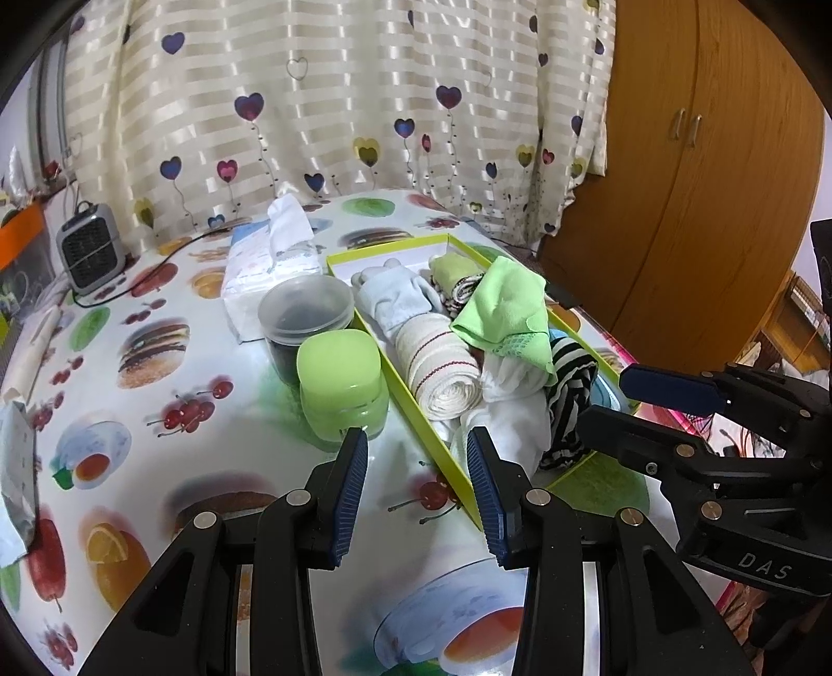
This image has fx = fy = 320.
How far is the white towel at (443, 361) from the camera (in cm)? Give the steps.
True size ≈ 4.3 cm
Edges: (406, 383), (467, 348)
Size in the image = √((467 − 406)² + (383 − 348)²) = 70 px
Distance = focal length × true size ÷ size in the image = 320 × 4.3 ÷ 70 = 19.7 cm
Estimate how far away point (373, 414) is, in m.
0.184
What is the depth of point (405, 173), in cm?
65.9
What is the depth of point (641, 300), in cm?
78.6
